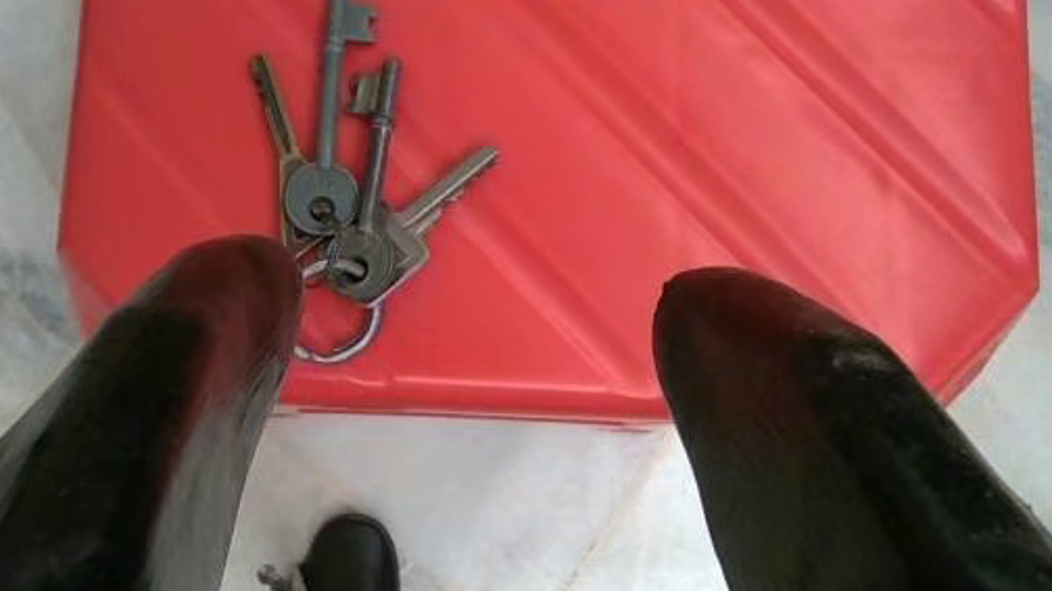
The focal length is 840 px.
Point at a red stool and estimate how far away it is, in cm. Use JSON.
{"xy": [748, 99], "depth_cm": 22.2}
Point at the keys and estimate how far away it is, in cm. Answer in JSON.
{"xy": [345, 193], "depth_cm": 21.2}
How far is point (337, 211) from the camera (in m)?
0.21
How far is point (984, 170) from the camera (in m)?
0.22
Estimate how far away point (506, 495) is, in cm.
61.4
